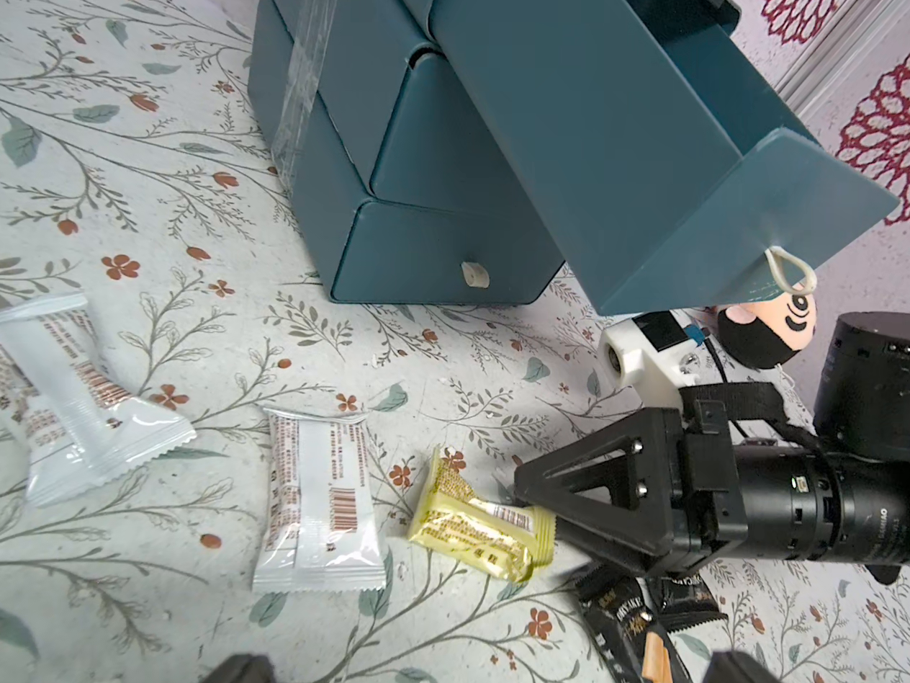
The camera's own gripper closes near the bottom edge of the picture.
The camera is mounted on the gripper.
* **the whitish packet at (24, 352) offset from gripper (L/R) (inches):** left: 7.1
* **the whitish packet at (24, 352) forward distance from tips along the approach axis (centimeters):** 10.9
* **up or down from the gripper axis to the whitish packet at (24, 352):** up
